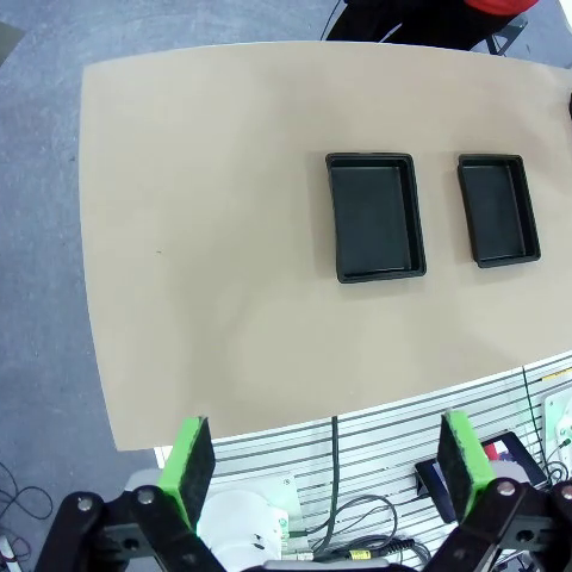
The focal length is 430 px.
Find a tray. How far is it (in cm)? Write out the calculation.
Position in the image: (379, 238)
Endpoints: (370, 154), (382, 280)
Span in the image = sqrt((382 - 370)**2 + (280 - 154)**2) = 127 px
Real span ~ 19.1 cm
Depth = focal length * real span / span in the image = 430 * 19.1 / 127 = 64.7 cm
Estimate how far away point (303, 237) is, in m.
0.619
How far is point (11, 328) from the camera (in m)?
1.246
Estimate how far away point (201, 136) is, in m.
0.586
